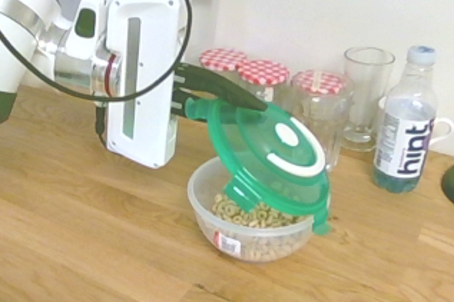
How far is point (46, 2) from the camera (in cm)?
56.8
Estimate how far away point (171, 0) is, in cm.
55.2
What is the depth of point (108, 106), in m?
0.632
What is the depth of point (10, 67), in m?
0.542
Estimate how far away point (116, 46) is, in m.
0.590
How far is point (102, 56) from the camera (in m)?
0.600
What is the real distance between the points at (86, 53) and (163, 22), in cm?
9.1
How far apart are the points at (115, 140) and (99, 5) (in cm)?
16.1
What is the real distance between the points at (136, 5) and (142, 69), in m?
0.069
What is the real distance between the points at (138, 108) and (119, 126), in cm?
4.0
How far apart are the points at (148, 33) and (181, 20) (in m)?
0.038
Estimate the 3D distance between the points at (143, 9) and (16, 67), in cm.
13.7
